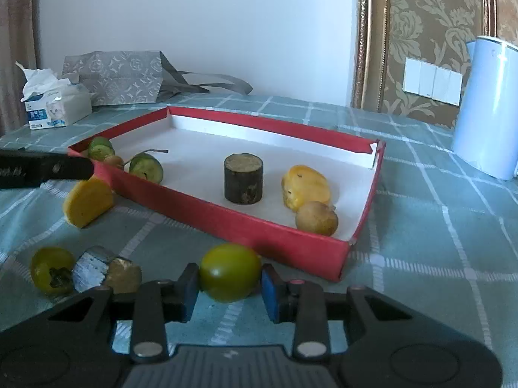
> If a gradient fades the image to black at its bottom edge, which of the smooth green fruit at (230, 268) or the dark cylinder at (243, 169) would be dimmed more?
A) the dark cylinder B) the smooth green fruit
B
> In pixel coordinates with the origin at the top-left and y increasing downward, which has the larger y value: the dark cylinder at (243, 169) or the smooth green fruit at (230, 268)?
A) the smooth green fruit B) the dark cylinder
A
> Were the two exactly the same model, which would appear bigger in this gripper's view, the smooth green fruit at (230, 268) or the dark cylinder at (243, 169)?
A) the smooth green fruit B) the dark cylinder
A
